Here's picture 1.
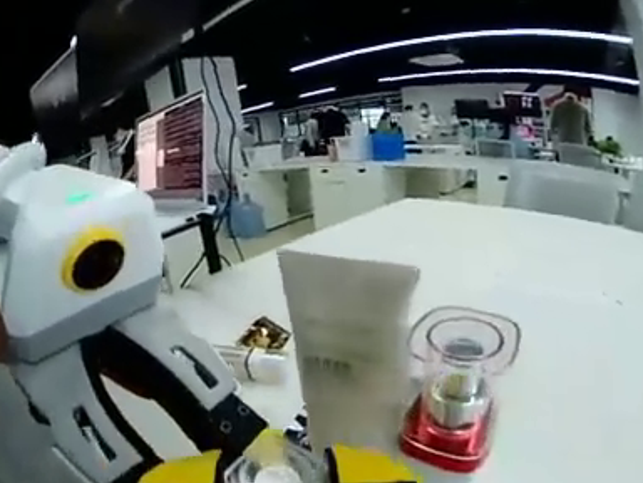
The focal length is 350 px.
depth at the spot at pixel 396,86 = 198 in.
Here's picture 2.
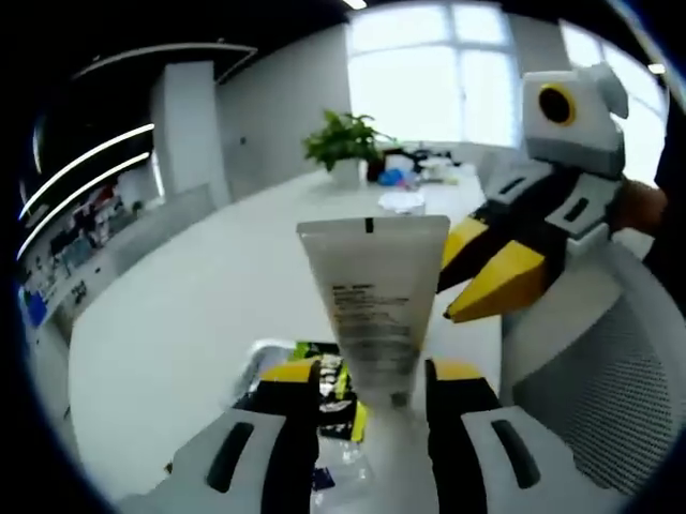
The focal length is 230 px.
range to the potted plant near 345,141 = 32 in.
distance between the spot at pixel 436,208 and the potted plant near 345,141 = 19 in.
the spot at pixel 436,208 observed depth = 25 in.
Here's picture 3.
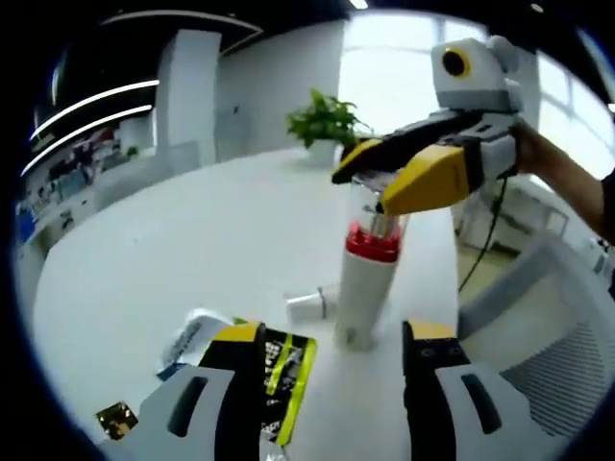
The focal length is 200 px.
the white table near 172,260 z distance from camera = 11 in.
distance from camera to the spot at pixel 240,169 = 33 in.
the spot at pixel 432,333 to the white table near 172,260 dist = 15 in.
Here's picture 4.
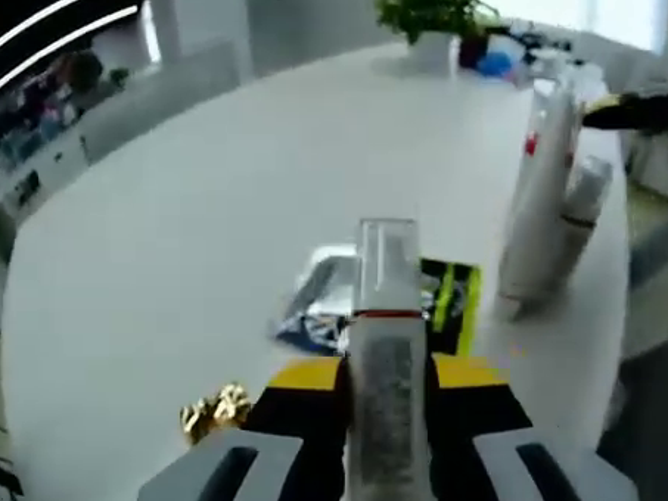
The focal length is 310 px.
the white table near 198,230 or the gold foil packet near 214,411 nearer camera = The gold foil packet.
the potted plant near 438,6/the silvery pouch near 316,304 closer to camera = The silvery pouch.
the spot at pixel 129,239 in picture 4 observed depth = 15 in.
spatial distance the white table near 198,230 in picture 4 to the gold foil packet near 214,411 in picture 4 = 9 in.
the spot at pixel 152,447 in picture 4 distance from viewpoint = 7 in.
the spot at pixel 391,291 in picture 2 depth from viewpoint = 4 in.
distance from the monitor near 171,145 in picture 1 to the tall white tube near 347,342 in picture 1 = 28 in.
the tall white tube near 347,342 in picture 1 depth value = 5 in.
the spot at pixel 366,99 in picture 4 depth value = 26 in.
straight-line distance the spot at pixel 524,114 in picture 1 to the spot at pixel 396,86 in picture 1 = 80 in.
